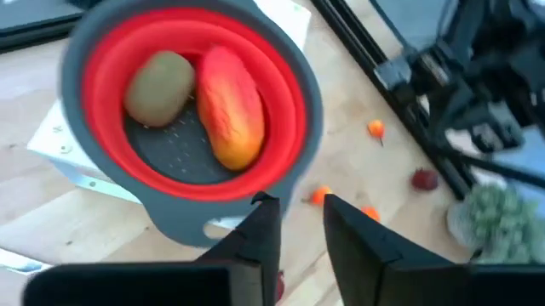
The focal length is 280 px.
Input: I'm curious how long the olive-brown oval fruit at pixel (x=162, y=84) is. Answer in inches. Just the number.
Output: 2.7
